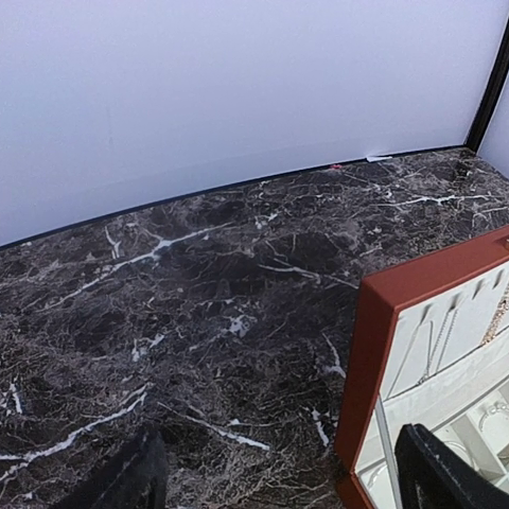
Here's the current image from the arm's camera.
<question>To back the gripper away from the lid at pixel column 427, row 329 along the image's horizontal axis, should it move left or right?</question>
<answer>Left.</answer>
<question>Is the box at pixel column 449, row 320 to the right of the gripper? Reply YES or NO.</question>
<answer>YES.</answer>
